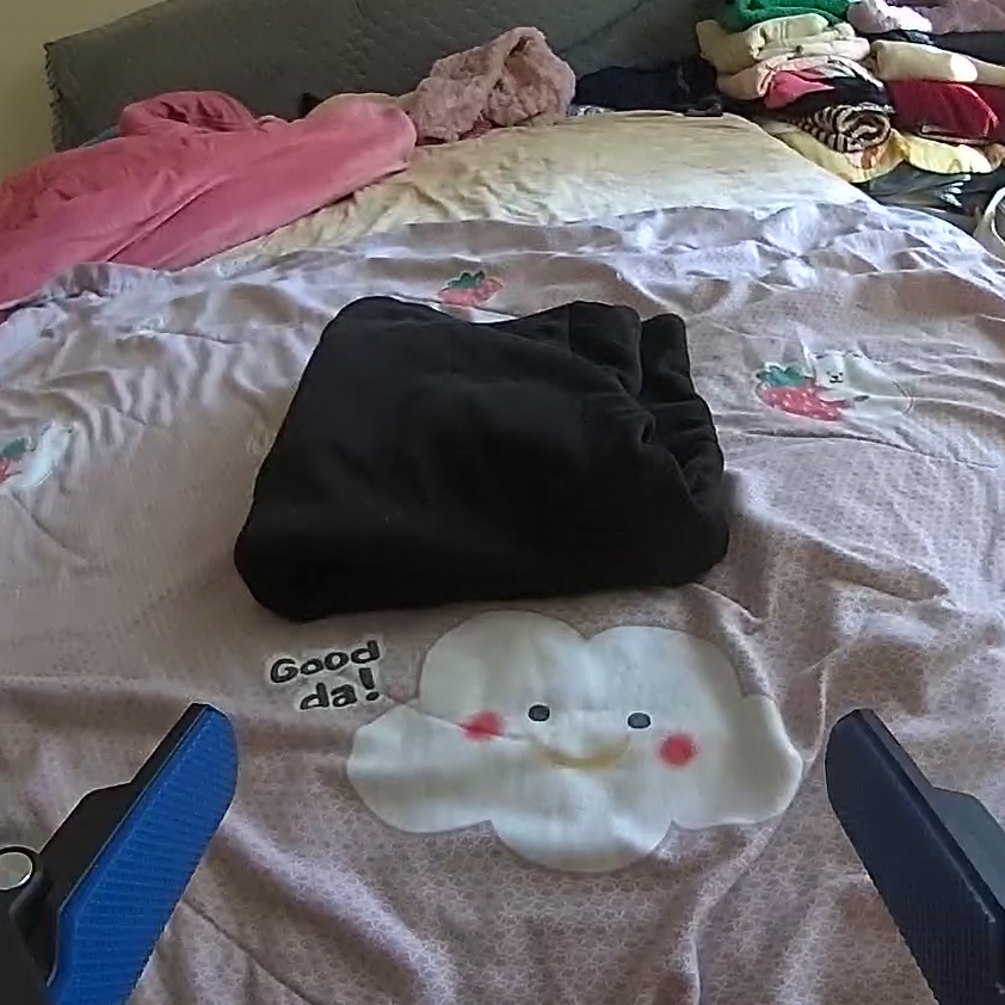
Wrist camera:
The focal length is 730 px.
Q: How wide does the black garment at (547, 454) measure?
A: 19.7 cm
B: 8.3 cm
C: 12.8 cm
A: A
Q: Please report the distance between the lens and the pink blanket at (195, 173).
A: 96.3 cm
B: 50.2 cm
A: A
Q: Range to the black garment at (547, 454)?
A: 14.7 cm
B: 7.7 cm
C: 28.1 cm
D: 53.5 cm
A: C
